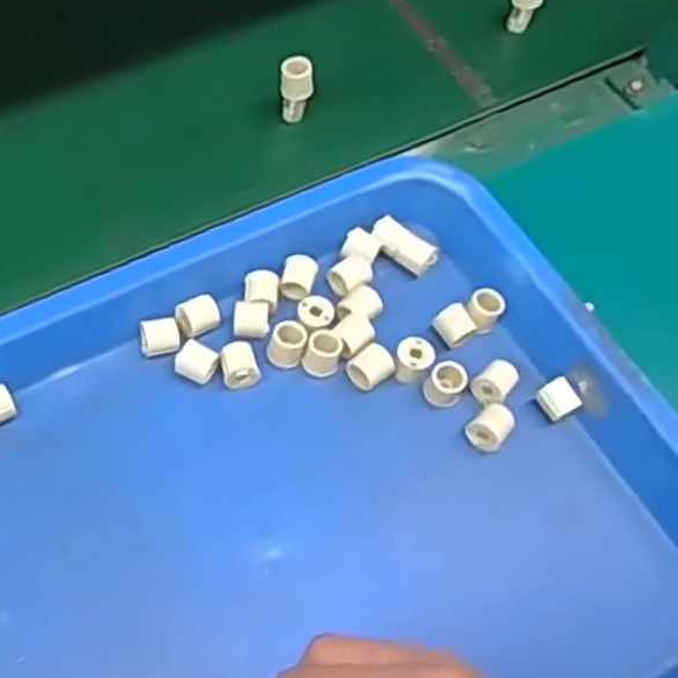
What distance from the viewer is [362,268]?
52.6 centimetres

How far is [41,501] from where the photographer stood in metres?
0.435

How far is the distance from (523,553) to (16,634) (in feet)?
0.860

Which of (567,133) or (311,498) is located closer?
(311,498)

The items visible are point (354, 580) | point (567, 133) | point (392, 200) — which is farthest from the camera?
point (567, 133)

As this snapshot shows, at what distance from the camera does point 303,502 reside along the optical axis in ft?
1.510

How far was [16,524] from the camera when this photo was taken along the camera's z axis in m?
0.428

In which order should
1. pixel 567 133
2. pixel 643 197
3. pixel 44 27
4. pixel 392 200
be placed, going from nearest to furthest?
pixel 392 200 → pixel 567 133 → pixel 44 27 → pixel 643 197

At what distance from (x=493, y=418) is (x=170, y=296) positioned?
0.189m

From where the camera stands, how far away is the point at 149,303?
488 millimetres

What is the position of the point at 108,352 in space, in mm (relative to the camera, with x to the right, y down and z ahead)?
(-128, 7, 479)

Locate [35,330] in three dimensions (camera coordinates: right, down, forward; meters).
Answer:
(-0.165, -0.005, 0.463)

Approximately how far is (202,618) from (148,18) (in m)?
0.536

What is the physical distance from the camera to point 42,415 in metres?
0.456

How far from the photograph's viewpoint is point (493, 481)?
490 millimetres

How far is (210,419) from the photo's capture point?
18.53 inches

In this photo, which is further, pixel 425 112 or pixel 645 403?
pixel 425 112

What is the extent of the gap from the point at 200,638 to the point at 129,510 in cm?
7.6

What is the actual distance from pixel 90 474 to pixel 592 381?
0.277 m

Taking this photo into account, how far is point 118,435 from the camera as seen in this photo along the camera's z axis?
0.460 m

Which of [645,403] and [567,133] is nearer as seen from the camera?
[645,403]

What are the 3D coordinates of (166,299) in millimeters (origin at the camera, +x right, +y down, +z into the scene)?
(-98, -22, 492)

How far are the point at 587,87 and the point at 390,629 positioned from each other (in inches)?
16.45
